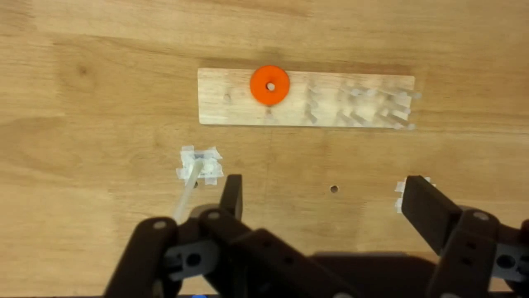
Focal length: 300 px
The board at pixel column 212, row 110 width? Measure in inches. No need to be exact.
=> 2 inches
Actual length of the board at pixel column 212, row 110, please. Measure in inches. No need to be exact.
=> 9 inches
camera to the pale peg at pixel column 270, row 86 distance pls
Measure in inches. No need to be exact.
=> 11 inches
